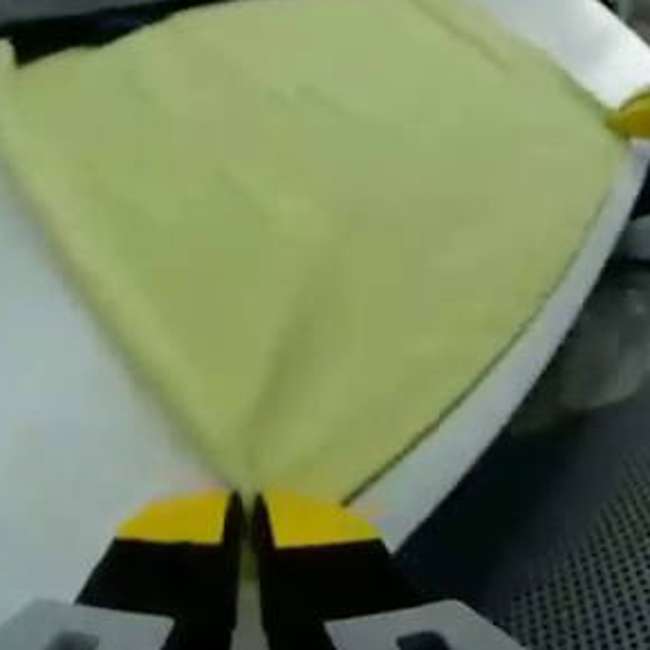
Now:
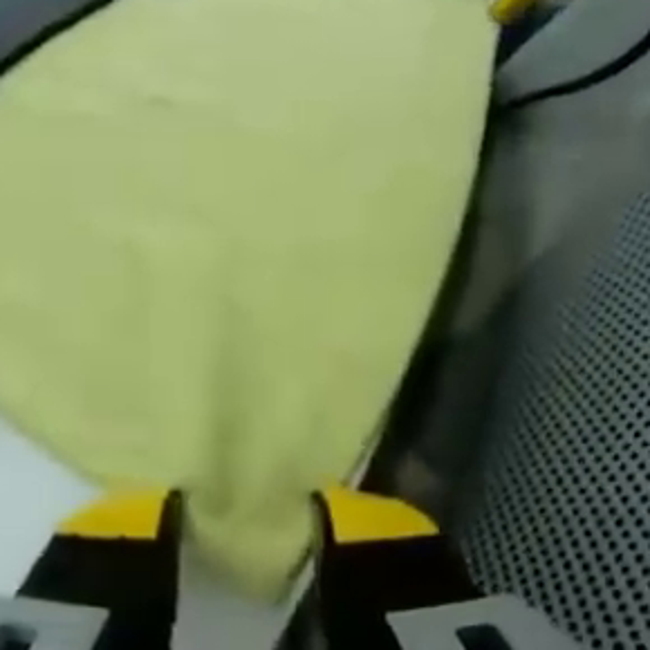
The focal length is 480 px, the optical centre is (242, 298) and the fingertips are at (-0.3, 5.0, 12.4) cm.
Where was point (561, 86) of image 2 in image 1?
out of view
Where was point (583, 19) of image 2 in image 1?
out of view
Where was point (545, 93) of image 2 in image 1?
out of view
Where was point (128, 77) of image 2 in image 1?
[299, 61]
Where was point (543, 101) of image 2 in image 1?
out of view
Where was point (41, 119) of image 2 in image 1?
[209, 63]
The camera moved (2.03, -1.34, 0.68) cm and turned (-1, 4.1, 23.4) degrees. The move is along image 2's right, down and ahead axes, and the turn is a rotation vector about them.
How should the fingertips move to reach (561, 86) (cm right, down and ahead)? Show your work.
Match in image 1: out of view, so can't triangulate
Depth ≈ 16.6 cm
Right of the camera ≈ 14.5 cm
Down from the camera ≈ -9.6 cm
Offset = (right, down, depth) − fingertips = (14.5, -9.6, 16.6) − (-0.3, 5.0, 12.4) = (14.8, -14.6, 4.2) cm
Between the fingers? no
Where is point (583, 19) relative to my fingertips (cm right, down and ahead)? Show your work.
Match in image 1: out of view, so can't triangulate
Depth ≈ 16.3 cm
Right of the camera ≈ 17.1 cm
Down from the camera ≈ -14.0 cm
Offset = (right, down, depth) − fingertips = (17.1, -14.0, 16.3) − (-0.3, 5.0, 12.4) = (17.4, -19.0, 3.9) cm
Between the fingers? no
